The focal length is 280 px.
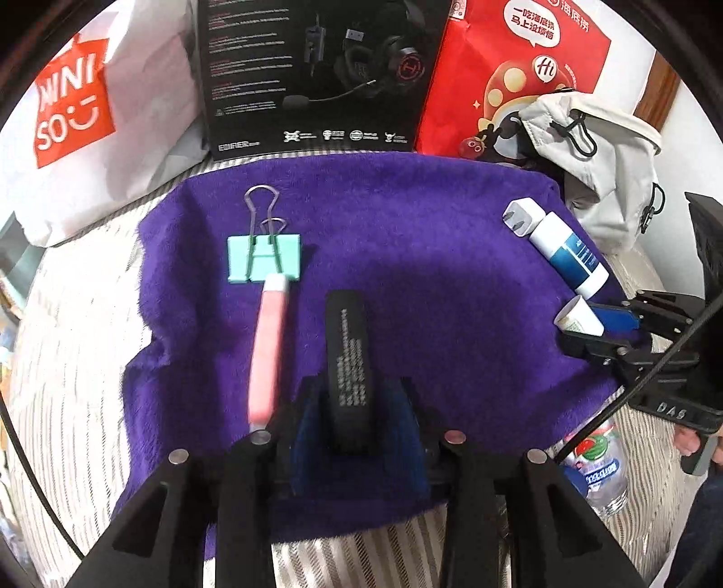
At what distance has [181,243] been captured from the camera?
13.0 cm

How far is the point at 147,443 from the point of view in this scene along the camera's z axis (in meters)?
0.07

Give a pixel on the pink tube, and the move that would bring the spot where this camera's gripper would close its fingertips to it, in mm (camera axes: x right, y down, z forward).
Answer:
(268, 348), offset (-40, -19, -10)

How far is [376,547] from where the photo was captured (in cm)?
9.7

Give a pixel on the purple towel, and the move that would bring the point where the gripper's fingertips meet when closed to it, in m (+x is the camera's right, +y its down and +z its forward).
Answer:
(407, 253), offset (0.033, -0.074, 0.047)

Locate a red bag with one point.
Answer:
(511, 77)

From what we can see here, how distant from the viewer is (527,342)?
156 mm

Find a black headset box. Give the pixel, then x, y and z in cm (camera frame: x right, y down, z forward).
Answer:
(312,77), at (-3.8, -20.2, 17.1)

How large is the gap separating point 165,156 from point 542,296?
335 millimetres

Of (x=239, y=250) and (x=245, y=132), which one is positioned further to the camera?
(x=245, y=132)

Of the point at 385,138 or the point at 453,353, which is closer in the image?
the point at 453,353

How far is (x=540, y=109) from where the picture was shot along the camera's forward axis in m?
0.17

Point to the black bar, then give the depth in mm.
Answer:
[349,362], 126 mm

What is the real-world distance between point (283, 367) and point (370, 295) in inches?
2.48

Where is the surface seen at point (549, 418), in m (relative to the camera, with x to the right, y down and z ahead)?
(0.115, 0.063, 0.129)

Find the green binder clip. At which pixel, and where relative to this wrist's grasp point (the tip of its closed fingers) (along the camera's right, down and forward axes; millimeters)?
(263,265), offset (-52, -62, 17)

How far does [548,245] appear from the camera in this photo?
0.609 ft

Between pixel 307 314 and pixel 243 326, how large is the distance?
36 mm

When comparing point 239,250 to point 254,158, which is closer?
point 239,250

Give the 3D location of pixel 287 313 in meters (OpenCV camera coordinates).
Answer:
(-0.038, 0.000, 0.146)

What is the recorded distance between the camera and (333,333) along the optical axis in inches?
5.24

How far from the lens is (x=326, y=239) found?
0.17 m

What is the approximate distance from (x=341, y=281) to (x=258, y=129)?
17.9cm
